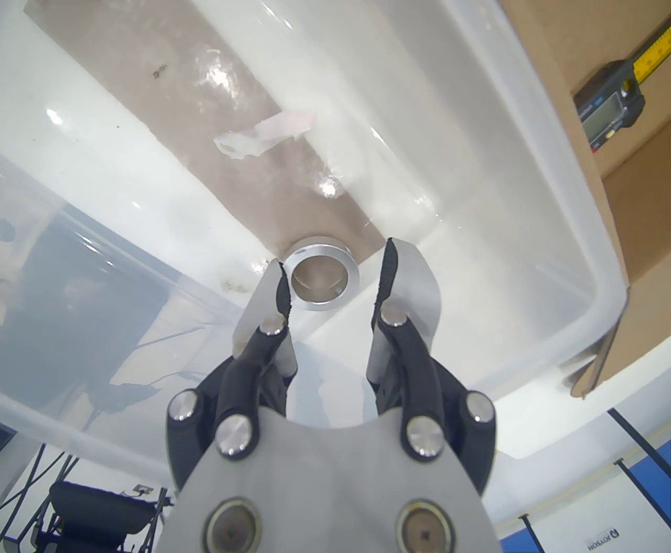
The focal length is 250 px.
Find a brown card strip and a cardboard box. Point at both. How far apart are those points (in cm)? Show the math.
Brown card strip: at (157, 54), depth: about 10.6 cm
Cardboard box: at (567, 39), depth: about 11.4 cm
Difference across the image: about 20.3 cm
Depth difference = 11.4 - 10.6 = 0.8 cm
Total distance = sqrt(difference across the image^2 + depth difference^2) = sqrt(20.3^2 + 0.8^2) = 20.3 cm
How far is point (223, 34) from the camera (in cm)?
10.6
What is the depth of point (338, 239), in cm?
15.9
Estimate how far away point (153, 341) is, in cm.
19.1
